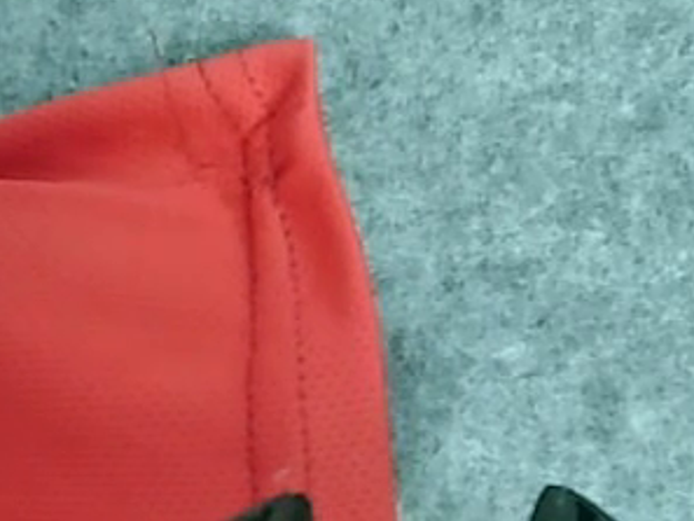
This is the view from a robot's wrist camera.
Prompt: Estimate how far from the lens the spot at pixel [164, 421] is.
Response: 14.8 cm.

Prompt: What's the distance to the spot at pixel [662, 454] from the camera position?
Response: 15.5 cm.

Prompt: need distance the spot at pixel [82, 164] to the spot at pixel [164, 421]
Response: 3.9 cm.

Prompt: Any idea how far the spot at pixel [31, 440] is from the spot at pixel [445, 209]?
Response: 7.0 cm.

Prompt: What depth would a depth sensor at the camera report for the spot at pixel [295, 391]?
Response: 14.7 cm.

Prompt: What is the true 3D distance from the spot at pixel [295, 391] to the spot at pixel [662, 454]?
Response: 5.7 cm.

